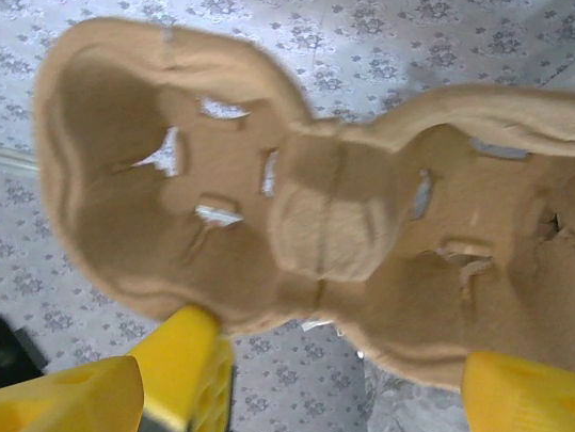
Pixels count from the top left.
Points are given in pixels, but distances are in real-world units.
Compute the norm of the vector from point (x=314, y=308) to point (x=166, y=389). My estimate is 5.5cm.
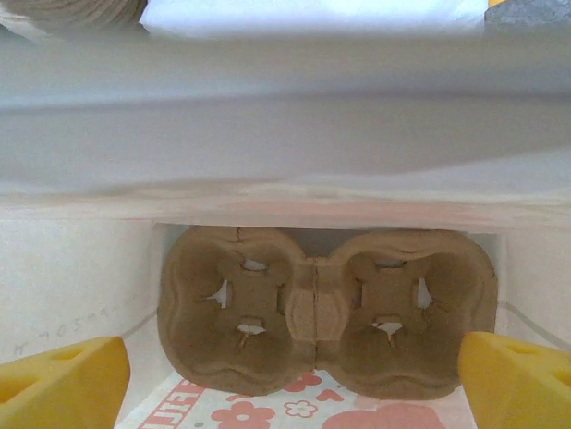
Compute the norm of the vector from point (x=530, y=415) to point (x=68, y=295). My estimate is 15.7cm.
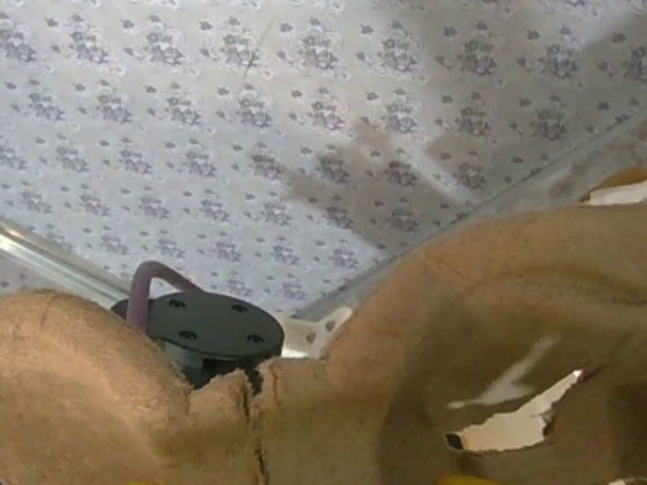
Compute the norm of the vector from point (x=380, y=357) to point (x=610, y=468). My estimate is 5.5cm.
